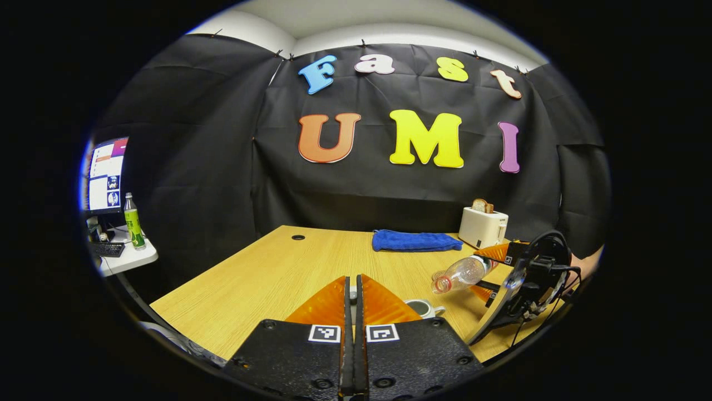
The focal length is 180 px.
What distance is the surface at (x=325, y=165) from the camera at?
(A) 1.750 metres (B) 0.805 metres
B
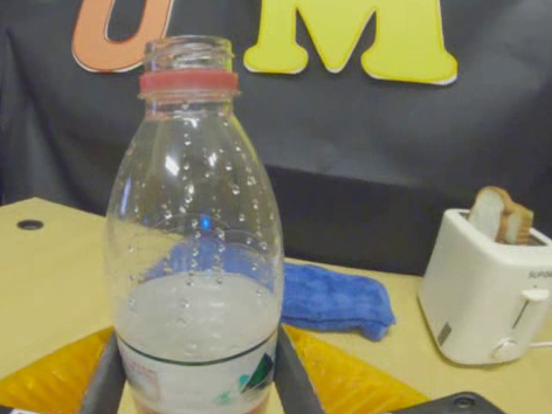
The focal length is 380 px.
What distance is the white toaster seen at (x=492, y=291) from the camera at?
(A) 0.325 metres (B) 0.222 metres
A
